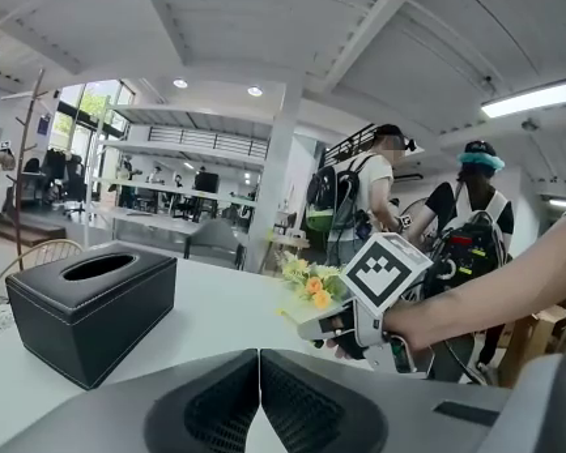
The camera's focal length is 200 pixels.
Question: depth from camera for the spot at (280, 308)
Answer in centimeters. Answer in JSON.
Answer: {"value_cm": 40.3}

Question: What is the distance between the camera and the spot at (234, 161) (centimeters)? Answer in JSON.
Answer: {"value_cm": 207.4}

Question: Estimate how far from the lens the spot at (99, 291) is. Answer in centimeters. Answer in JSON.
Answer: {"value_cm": 13.4}

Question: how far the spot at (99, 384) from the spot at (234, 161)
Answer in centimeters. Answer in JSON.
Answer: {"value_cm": 217.5}

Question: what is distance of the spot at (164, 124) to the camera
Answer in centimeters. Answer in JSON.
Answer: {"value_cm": 217.6}

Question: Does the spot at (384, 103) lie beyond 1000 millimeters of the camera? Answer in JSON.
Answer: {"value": true}

